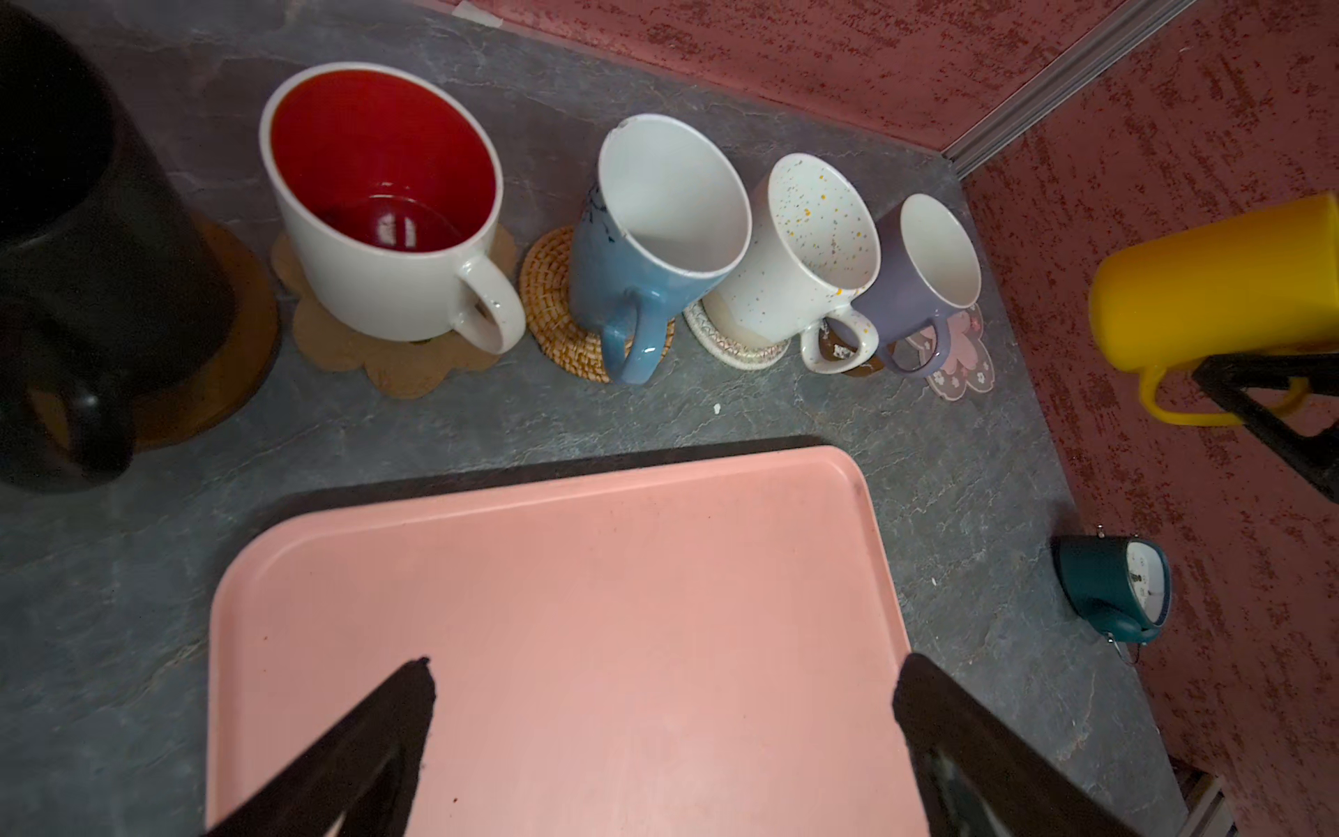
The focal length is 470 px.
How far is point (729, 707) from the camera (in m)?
0.279
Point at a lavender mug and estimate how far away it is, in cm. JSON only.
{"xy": [923, 289], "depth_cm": 32.5}
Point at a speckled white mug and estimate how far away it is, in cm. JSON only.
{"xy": [764, 309], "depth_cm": 29.8}
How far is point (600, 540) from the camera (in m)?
0.271
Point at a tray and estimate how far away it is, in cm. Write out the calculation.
Pixel: (653, 623)
Opposite edges: (210, 642), (907, 642)
Apparent size = 907 - 210 = 697 px
True size ≈ 39.4 cm
Depth = focal length × true size / apparent size = 470 × 39.4 / 697 = 26.6 cm
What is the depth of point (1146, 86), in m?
0.502
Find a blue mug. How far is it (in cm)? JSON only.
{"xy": [621, 294], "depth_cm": 23.3}
